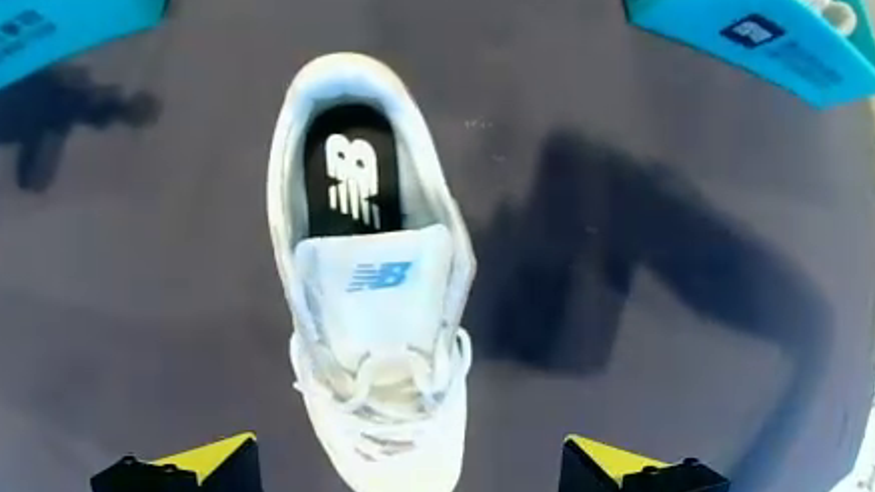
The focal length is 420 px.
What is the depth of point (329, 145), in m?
0.24
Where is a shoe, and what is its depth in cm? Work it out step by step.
Pixel: (369, 319)
Edge pixels: (287, 300), (475, 269)
Size in pixels = sqrt((475 - 287)^2 + (300 - 269)^2) = 191 px
Actual size: about 8.5 cm
Distance = focal length * actual size / size in pixels = 420 * 8.5 / 191 = 18.7 cm
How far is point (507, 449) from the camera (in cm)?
31.3
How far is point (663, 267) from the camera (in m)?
0.32
